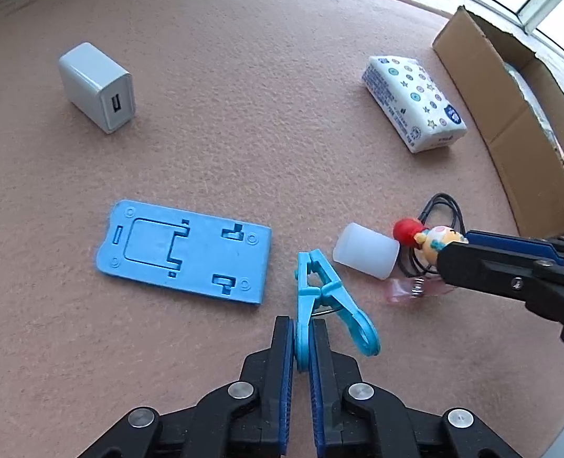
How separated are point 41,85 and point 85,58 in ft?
0.210

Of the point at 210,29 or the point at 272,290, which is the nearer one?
the point at 272,290

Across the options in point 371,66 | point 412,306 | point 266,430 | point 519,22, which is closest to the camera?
point 266,430

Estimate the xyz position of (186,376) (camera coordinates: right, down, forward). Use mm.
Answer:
(-40, 60, 119)

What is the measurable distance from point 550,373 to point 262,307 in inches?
8.99

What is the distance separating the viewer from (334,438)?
6.1cm

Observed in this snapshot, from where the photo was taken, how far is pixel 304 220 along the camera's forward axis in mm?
162

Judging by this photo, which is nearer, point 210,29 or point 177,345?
point 177,345

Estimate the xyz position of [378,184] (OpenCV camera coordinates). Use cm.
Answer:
(5.6, -2.6, 18.3)

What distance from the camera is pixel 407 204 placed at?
0.603ft

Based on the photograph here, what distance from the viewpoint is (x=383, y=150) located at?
0.196 m

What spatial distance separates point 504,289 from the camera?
0.349 ft

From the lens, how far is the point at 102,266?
12.1 centimetres

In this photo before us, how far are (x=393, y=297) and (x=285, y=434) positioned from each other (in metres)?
0.107

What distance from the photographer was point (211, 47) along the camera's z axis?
0.198 metres

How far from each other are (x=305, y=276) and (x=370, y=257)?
40 millimetres

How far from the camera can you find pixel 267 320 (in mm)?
137
